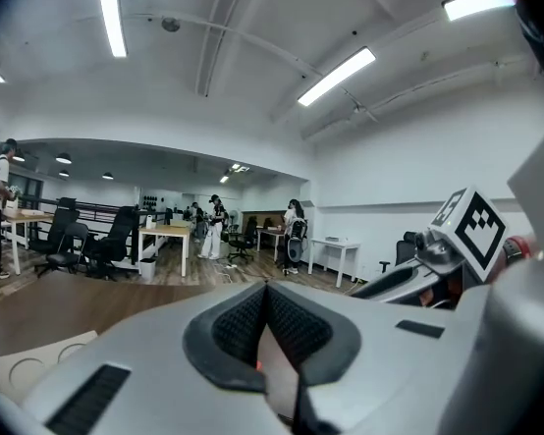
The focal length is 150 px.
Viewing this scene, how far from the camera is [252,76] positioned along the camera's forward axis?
73.59 inches

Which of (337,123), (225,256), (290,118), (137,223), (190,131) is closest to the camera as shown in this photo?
(137,223)

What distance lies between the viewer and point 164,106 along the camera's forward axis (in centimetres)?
180.9

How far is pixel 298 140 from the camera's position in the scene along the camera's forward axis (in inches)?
130.23

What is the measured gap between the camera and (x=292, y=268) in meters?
3.045

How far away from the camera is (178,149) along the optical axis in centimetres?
203.9

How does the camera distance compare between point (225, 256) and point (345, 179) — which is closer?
point (345, 179)

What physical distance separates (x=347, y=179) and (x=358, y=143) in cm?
77.0

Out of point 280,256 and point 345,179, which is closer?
point 345,179

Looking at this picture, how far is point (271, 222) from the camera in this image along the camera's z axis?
5.077m

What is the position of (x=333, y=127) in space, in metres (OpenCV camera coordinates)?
(1.289, -1.847, 2.649)

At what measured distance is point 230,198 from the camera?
5.152m

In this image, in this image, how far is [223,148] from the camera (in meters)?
2.411

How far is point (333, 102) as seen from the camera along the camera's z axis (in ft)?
7.468

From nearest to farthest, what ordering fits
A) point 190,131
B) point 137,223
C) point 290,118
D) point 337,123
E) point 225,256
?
1. point 137,223
2. point 190,131
3. point 337,123
4. point 290,118
5. point 225,256

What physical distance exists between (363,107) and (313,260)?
11.036ft

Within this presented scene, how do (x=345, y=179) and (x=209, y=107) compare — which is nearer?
(x=209, y=107)

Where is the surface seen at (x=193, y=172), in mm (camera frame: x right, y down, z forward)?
(-2688, -1557, 4573)

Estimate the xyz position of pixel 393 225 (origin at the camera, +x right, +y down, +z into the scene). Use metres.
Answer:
(2.022, 0.148, 2.110)

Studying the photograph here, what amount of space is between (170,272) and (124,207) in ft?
4.252

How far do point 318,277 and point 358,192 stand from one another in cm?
182.1

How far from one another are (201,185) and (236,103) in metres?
3.057

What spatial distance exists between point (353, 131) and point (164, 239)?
5.757 meters
